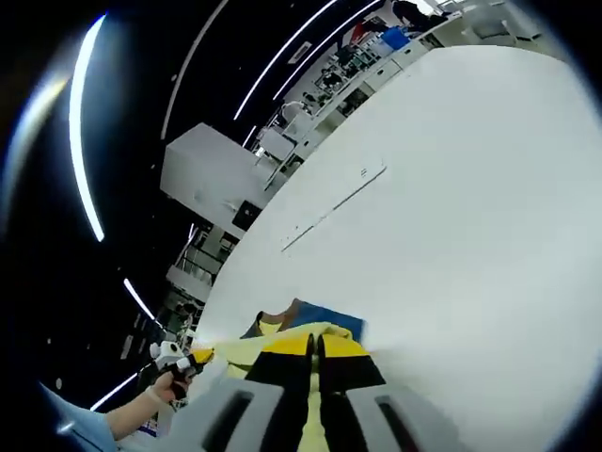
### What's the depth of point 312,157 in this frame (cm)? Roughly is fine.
About 82 cm.

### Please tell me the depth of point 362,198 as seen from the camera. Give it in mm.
About 281 mm.

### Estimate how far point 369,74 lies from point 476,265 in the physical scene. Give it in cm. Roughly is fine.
About 212 cm.

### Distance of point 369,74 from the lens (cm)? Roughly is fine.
About 139 cm.

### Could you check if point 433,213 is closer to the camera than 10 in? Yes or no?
Yes.

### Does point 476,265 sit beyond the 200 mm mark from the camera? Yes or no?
No.

